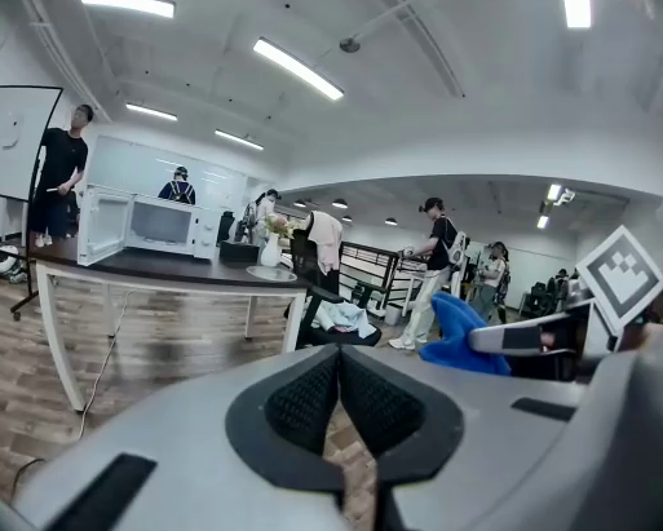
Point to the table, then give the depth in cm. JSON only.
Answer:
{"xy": [171, 271], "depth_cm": 61.8}

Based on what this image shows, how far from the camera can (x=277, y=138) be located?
5170 mm

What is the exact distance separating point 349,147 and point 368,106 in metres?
0.942

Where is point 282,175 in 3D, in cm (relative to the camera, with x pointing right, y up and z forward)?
(-160.6, 290.6, 581.2)

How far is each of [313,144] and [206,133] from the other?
3.100 m

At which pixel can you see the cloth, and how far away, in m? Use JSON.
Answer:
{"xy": [456, 336], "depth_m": 0.181}

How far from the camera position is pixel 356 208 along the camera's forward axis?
18.842 ft

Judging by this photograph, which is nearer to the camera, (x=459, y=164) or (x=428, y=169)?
(x=459, y=164)

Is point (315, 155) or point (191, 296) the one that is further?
point (315, 155)

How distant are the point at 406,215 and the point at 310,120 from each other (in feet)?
11.748

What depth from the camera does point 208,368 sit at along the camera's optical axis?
1.131 meters

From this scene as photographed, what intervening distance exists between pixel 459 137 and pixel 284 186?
488.0cm

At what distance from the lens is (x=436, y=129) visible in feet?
7.592

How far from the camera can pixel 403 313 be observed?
2.841 m

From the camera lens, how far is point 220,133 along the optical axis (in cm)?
387.6

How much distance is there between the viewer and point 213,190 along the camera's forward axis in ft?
16.066

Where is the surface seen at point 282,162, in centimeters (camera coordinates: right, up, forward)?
(-159.8, 329.5, 565.6)

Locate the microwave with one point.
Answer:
(138, 225)

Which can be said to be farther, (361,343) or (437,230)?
(437,230)

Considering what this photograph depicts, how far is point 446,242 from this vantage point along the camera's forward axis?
6.208 feet
